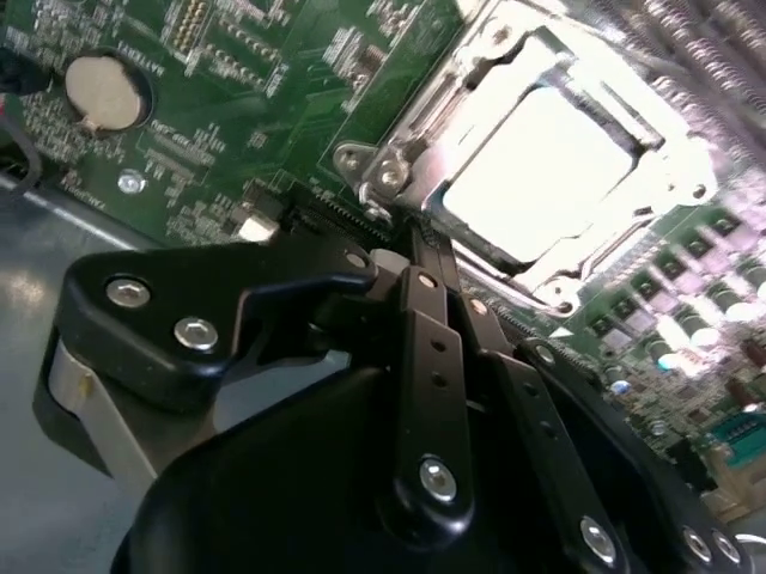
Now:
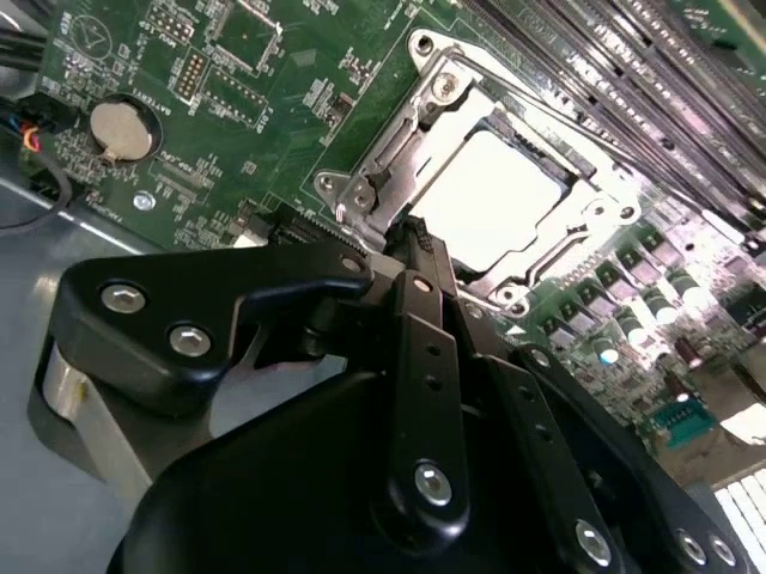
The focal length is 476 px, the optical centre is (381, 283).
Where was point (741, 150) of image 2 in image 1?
out of view
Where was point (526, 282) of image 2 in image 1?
[578, 275]
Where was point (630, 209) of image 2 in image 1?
[702, 187]
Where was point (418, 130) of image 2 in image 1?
[462, 90]
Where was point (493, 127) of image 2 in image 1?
[552, 84]
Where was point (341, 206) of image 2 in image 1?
[366, 185]
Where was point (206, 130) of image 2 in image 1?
[206, 94]
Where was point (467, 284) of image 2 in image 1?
[511, 277]
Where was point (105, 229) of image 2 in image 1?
[85, 216]
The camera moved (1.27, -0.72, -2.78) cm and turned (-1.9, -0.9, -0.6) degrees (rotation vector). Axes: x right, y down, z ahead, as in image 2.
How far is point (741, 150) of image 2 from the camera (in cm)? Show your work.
Match in image 1: out of view, so can't triangulate
Estimated depth ~ 15.7 cm
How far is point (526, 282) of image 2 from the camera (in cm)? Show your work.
Match in image 1: (578, 275)
Lens distortion: small
Corrected for the turn = (578, 275) rotated by (1.9, 0.9, 0.6) degrees = (587, 261)
Parallax in x = 587 - 526 = 61 px
Pixels from centre = 587 - 381 = 206 px
Depth = (focal length * move right - pixels from centre * move ahead) / parallax = (476 * 1.27 - 206 * (-2.78)) / 61 = (604.52 - (-572.68)) / 61 = 1177.2 / 61 = 19.3 cm
